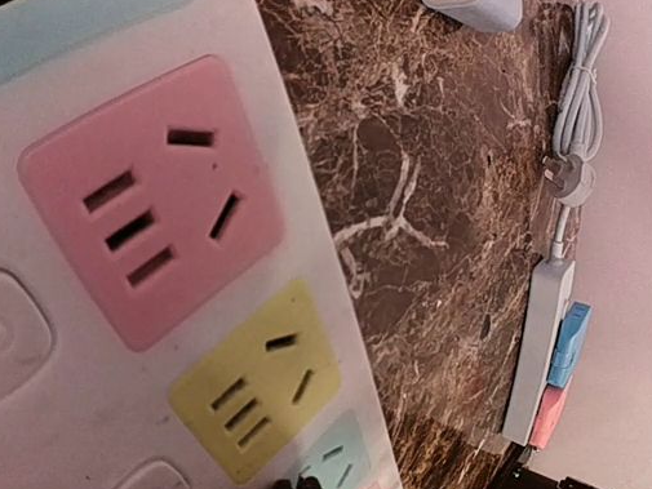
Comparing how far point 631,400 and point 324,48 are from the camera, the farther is point 631,400.
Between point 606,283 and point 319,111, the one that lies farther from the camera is point 606,283.
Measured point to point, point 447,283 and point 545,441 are 10 inches apart.
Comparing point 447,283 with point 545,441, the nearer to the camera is point 447,283.
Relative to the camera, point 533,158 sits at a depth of 11 inches.
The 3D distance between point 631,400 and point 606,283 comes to 7 inches.
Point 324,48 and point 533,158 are 8 inches apart.
